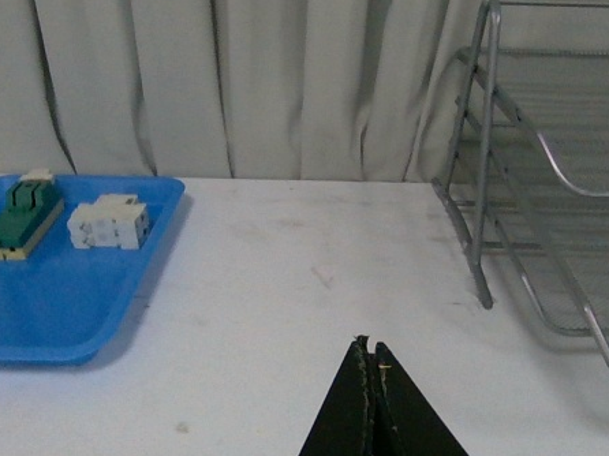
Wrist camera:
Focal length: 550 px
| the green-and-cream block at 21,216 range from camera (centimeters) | 61 |
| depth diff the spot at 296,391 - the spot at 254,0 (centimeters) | -19 |
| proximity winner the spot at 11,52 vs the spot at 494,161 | spot at 494,161 |
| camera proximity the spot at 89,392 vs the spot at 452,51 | spot at 89,392 |
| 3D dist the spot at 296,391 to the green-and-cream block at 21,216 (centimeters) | 38 |
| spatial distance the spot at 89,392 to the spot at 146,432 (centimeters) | 7 |
